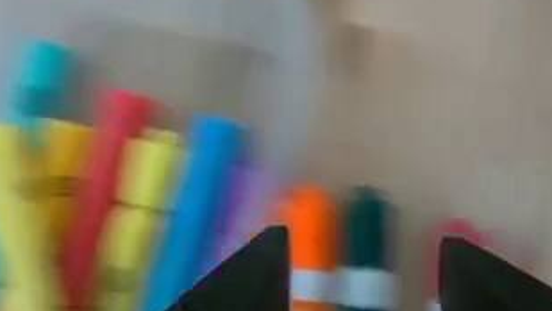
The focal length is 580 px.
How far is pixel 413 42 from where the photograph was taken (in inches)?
8.53

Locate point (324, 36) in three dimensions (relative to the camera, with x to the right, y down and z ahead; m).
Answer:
(0.019, -0.046, 0.224)

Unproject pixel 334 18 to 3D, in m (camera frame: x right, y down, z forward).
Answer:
(0.023, -0.053, 0.224)

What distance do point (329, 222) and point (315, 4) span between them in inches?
3.37

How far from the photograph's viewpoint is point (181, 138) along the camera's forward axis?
0.756 ft

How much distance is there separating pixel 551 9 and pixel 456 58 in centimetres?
3.9

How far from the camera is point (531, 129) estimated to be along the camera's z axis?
0.20 metres

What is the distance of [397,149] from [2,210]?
140mm

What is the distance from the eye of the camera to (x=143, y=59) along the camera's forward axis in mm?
238

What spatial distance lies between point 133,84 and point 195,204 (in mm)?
61

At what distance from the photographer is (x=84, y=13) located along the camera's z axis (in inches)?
9.73

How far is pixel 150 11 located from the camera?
240 millimetres

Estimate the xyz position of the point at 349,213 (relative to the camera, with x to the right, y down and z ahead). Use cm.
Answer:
(2.6, 2.0, 20.3)

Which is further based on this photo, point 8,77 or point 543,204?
point 8,77

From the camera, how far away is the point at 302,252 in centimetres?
20.0

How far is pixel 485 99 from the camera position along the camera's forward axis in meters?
0.21

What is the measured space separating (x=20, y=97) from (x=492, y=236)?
184 mm

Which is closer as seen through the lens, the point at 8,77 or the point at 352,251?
the point at 352,251

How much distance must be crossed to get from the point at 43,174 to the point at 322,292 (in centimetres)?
11.1

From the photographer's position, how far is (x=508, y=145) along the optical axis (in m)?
0.21
